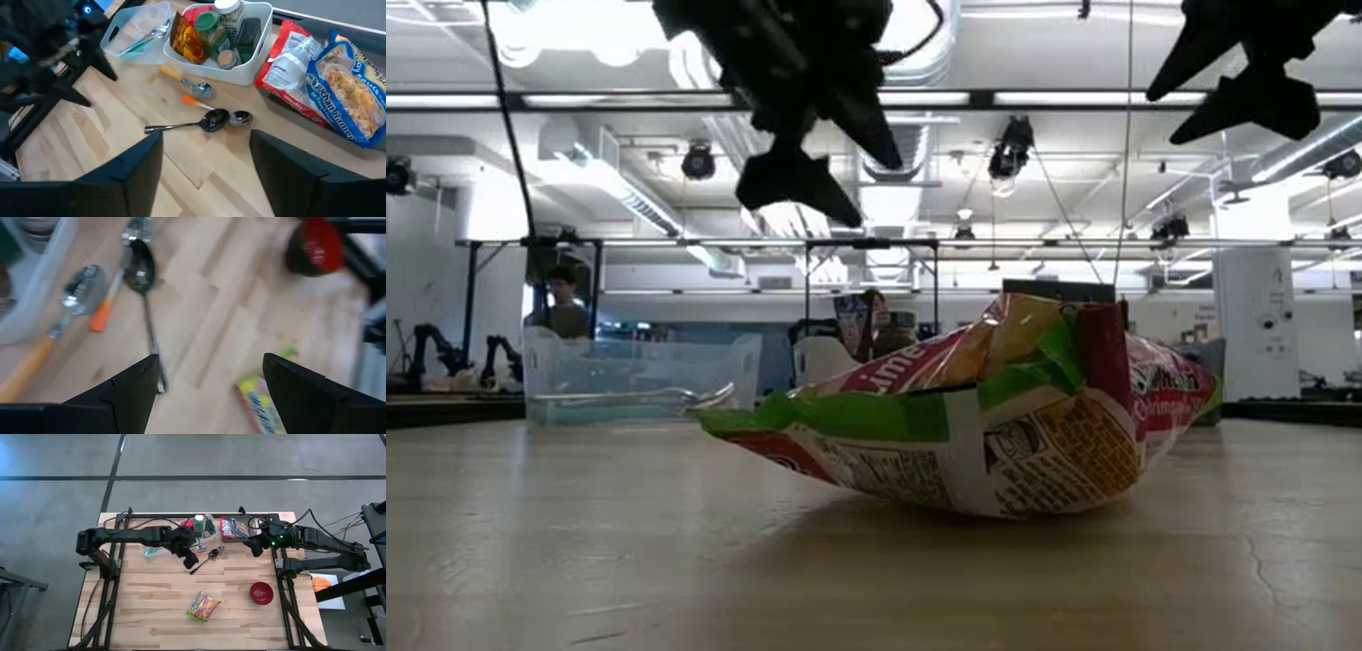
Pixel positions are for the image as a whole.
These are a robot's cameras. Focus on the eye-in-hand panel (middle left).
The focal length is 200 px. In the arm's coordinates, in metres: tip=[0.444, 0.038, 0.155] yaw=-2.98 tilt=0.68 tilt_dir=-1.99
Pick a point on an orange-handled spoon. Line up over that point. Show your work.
Orange-handled spoon: pixel (75, 284)
Where the gripper would land: (151, 365)
Error right in the image ≈ -0.096 m
Error up in the image ≈ 0.091 m
Image right, in the arm's axes = (cos(yaw), sin(yaw)) = (cos(-2.98), sin(-2.98)) = (-0.987, -0.161)
Image up, in the arm's axes = (-sin(yaw), cos(yaw)) = (0.161, -0.987)
Move = error right × image right + error up × image up = -0.096 × (-0.987, -0.161) + 0.091 × (0.161, -0.987) = (0.109, -0.074) m
Goal = tip + move = (0.444, 0.038) + (0.109, -0.074) = (0.553, -0.036) m
Length of the move = √(0.109² + (-0.074)²) = 0.132 m
Lined up already (within 0.02 m)? 0.132 ≥ 0.02, so no
